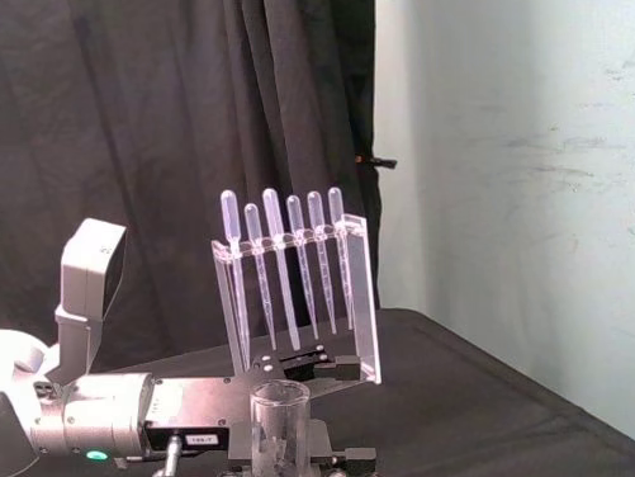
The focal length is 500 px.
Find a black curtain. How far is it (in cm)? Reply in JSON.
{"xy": [29, 141], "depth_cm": 113.3}
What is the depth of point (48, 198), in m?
1.168
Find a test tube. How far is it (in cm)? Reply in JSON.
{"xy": [283, 438], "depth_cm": 14.6}
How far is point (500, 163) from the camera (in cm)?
90.5
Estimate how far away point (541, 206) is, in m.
0.826
